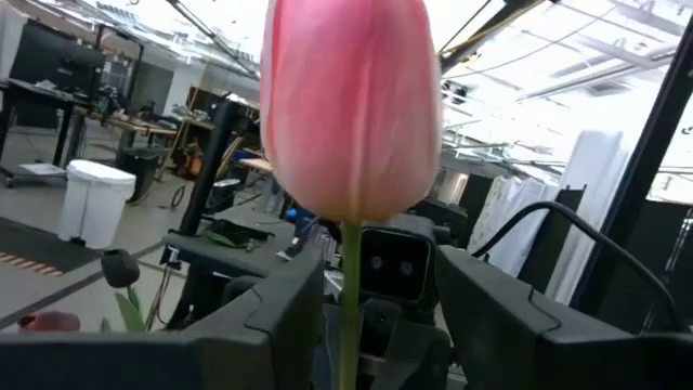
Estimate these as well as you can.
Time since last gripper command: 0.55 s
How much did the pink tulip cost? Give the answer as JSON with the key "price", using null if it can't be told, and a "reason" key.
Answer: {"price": null, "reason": "The photo can't show what the tulip cost."}
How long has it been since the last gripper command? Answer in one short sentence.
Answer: It has been 0.55 s since the last gripper command.
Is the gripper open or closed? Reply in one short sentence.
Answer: The gripper looks open, with a gap between its two fingers.
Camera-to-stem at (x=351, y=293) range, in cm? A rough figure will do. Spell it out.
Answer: ten centimetres
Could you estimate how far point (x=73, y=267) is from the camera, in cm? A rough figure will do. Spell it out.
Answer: two hundred thirty-six centimetres
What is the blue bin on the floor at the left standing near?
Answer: The bin is white, not blue; it's near a dark floor mat.
